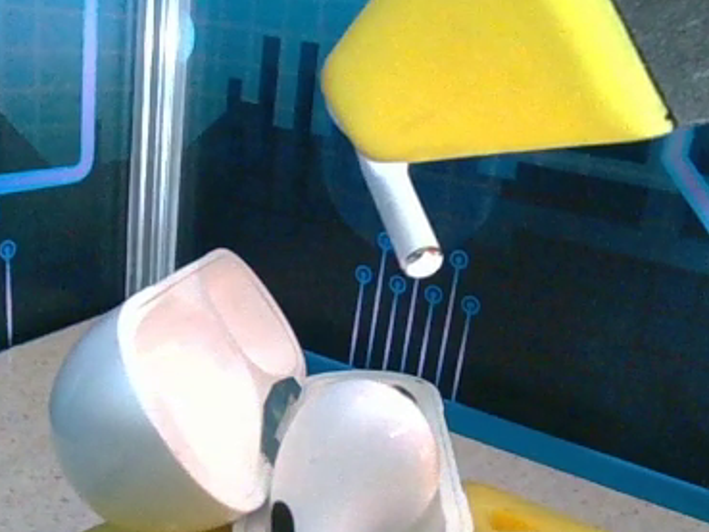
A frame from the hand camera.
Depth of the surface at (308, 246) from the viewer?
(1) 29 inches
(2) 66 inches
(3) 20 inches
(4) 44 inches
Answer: 1
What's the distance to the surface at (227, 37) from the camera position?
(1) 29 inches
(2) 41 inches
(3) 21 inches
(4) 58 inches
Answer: 1
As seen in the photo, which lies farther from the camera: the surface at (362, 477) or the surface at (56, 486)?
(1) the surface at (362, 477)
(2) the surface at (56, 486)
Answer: 2
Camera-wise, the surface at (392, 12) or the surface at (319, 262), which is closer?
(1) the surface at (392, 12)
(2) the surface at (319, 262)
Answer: 1
